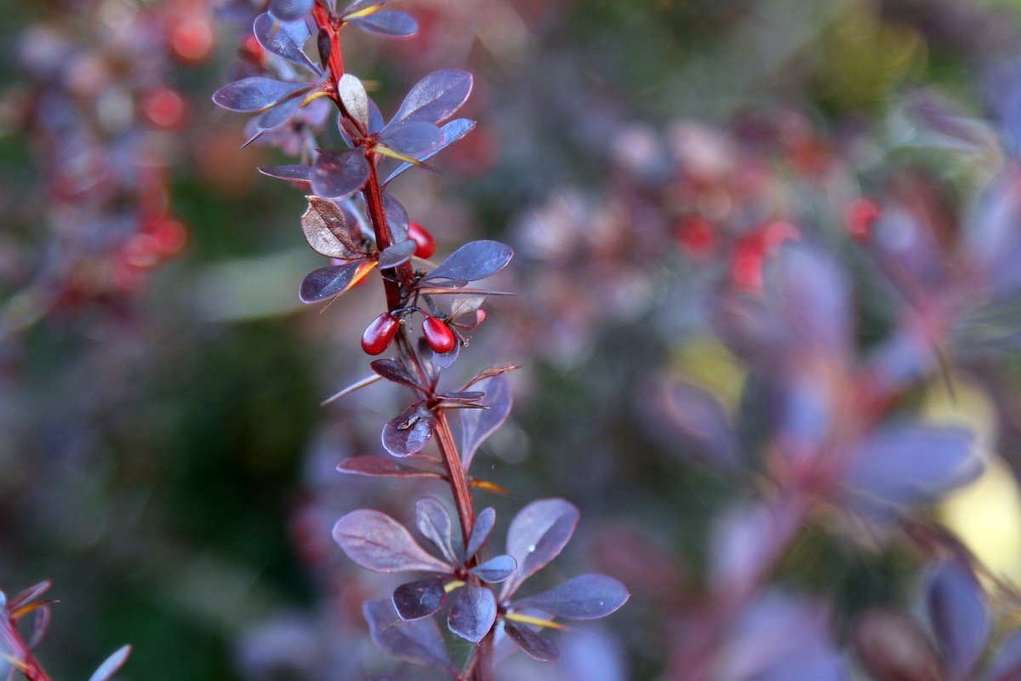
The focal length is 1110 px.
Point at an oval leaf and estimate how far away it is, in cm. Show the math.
Pixel: (382, 543)
Endpoints: (336, 523), (449, 571)
Size in pixels = √((449 − 336)² + (571 − 523)²) = 123 px
Actual size ≈ 2.2 cm
Distance from the camera = focal length × actual size / size in pixels = 1110 × 2.2 / 123 = 19.9 cm
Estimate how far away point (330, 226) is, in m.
0.190
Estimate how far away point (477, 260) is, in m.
0.187
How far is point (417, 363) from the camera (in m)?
0.197
